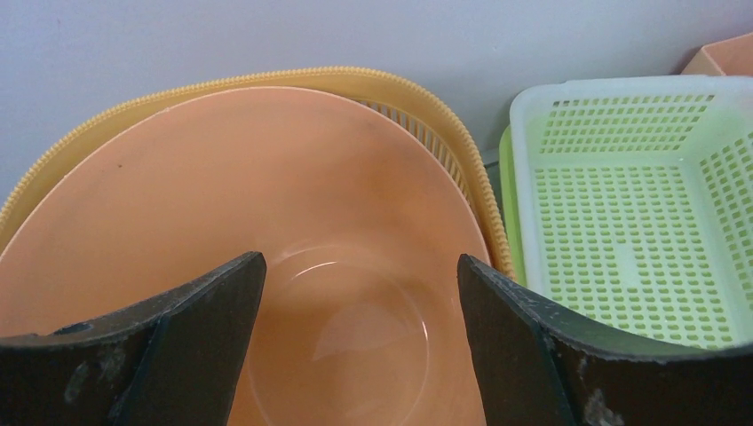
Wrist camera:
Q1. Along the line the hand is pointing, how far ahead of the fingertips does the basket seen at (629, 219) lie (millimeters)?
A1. 195 mm

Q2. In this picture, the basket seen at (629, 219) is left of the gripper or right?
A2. Right

